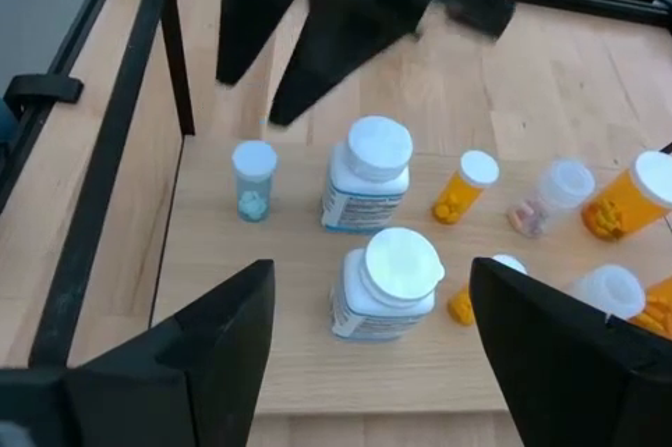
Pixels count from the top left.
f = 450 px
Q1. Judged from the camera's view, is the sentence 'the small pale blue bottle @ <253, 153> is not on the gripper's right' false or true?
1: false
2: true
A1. 2: true

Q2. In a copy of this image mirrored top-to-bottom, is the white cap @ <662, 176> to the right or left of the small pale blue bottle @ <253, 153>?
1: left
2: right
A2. 2: right

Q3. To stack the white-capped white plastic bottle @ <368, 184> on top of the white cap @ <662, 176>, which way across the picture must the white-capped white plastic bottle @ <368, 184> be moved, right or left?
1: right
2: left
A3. 1: right

